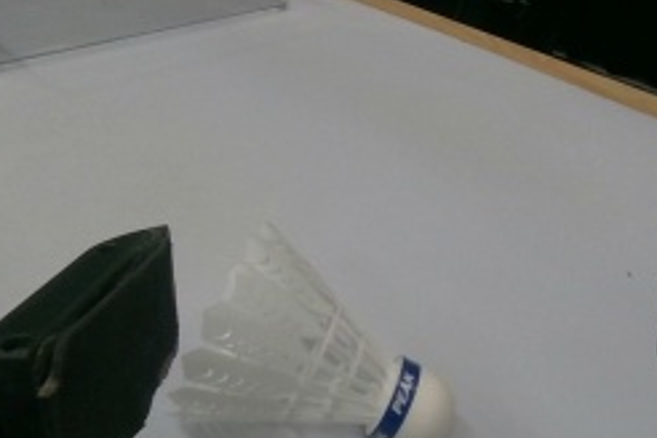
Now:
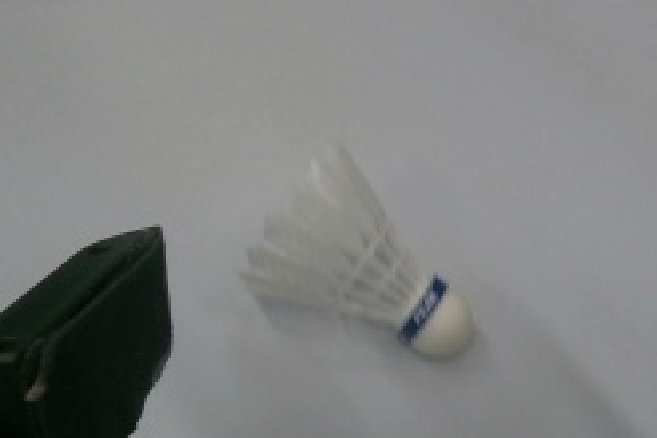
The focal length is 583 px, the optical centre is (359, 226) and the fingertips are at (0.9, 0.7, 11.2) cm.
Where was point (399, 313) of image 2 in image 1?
[374, 405]
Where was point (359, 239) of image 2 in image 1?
[314, 321]
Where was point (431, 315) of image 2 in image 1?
[412, 401]
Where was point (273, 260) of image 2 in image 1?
[216, 365]
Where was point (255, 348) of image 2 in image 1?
out of view
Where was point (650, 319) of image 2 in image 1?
[611, 377]
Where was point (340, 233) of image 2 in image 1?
[292, 317]
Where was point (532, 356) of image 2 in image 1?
[518, 432]
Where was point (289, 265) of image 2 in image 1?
[237, 367]
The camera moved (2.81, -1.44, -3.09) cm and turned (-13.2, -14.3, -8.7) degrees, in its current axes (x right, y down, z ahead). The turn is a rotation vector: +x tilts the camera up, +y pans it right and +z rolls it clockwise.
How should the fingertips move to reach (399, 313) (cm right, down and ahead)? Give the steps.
Match in image 1: (374, 405)
Lens distortion: small
Corrected for the turn = (374, 405) rotated by (13.2, 14.3, 8.7) degrees = (502, 280)
Parallax in x = 502 - 399 = 103 px
Pixels from centre = 502 - 359 = 143 px
Depth = (focal length * move right - pixels from centre * move ahead) / parallax = (583 * 2.81 - 143 * (-3.09)) / 103 = (1638.23 - (-441.87)) / 103 = 2080.1 / 103 = 20.2 cm
Right of the camera = (x - centre x) * depth / focal length = (399 - 359) * 20.2 / 583 = 1.4 cm
Down from the camera = (y - centre y) * depth / focal length = (313 - 226) * 20.2 / 583 = 3.0 cm
From the fingertips = (right, down, depth) - fingertips = (1.4, 3.0, 20.2) - (0.9, 0.7, 11.2) = (0.5, 2.3, 9.0) cm
If I closed now, would that point be between the fingertips? no
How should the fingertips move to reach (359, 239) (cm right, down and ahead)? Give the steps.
Match in image 1: (314, 321)
Lens distortion: small
Corrected for the turn = (314, 321) rotated by (13.2, 14.3, 8.7) degrees = (457, 189)
Parallax in x = 457 - 359 = 98 px
Pixels from centre = 457 - 359 = 98 px
Depth = (focal length * move right - pixels from centre * move ahead) / parallax = (583 * 2.81 - 98 * (-3.09)) / 98 = (1638.23 - (-302.82)) / 98 = 1941.05 / 98 = 19.8 cm
Right of the camera = (x - centre x) * depth / focal length = (359 - 359) * 19.8 / 583 = 0.0 cm
Down from the camera = (y - centre y) * depth / focal length = (239 - 226) * 19.8 / 583 = 0.4 cm
From the fingertips = (right, down, depth) - fingertips = (0.0, 0.4, 19.8) - (0.9, 0.7, 11.2) = (-0.9, -0.3, 8.6) cm
If I closed now, would that point be between the fingertips? no
